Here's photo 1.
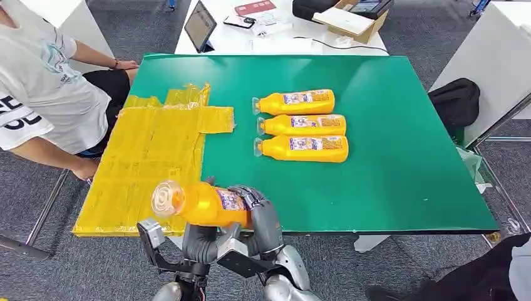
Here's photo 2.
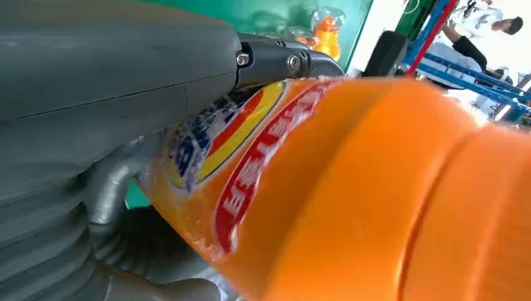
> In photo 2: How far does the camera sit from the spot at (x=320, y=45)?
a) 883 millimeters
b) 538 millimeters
b
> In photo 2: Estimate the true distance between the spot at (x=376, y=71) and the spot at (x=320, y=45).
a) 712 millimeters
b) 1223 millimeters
a
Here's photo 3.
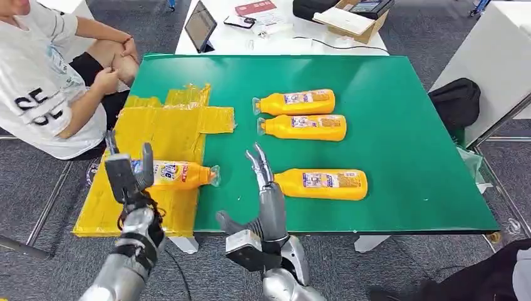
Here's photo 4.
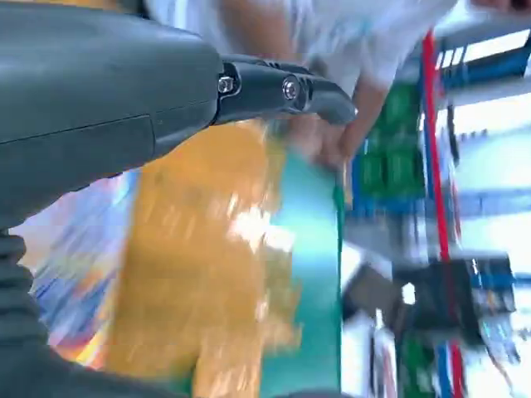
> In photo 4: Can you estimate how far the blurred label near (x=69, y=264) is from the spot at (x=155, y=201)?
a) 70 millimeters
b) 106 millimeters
b
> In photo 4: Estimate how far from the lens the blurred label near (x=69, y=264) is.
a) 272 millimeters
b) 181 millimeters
a
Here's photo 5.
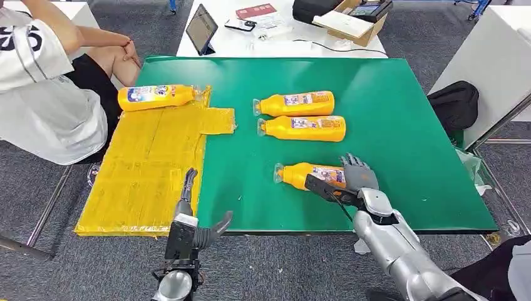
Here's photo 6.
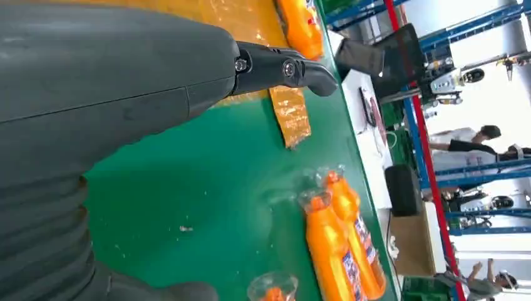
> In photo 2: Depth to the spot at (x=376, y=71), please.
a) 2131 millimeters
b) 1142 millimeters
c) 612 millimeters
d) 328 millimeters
b
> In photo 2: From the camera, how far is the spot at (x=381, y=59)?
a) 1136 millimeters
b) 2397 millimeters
a
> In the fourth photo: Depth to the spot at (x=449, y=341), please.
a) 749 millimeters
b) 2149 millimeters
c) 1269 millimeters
b
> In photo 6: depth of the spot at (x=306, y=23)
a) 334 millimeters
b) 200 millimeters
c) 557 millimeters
c
